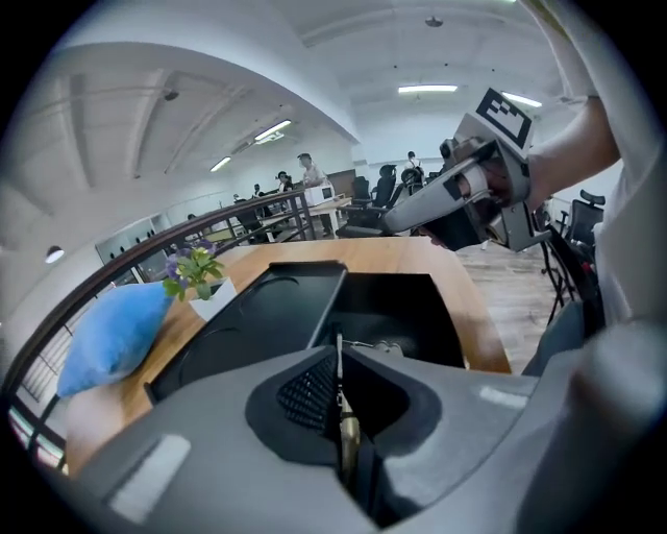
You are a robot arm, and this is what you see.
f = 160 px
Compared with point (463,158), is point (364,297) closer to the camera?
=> No
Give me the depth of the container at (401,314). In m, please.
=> 0.224
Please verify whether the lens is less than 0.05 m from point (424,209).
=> No
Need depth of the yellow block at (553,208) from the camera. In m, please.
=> Yellow block not visible
